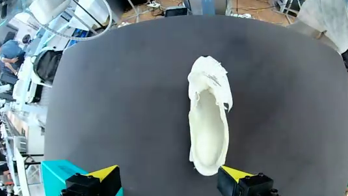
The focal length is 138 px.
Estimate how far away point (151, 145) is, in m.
0.383
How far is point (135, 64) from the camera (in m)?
0.442
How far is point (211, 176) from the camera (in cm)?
32.6
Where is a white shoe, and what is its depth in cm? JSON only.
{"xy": [210, 120], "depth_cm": 27.0}
